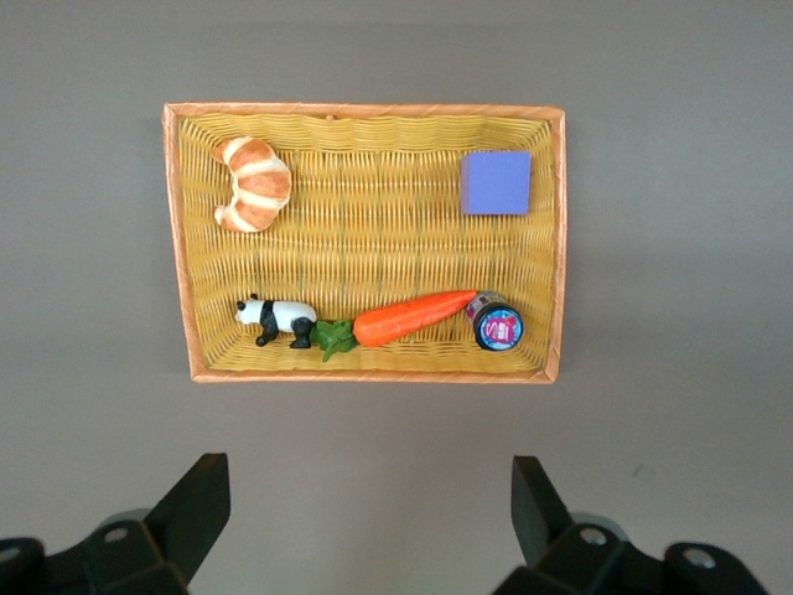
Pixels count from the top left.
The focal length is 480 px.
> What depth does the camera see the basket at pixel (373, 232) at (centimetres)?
54.5 centimetres
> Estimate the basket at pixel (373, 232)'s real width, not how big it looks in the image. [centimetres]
27.8 centimetres
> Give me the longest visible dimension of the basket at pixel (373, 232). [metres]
0.397 metres
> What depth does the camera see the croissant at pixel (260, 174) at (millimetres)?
486 millimetres
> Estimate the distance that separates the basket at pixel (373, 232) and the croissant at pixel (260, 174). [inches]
5.3 inches
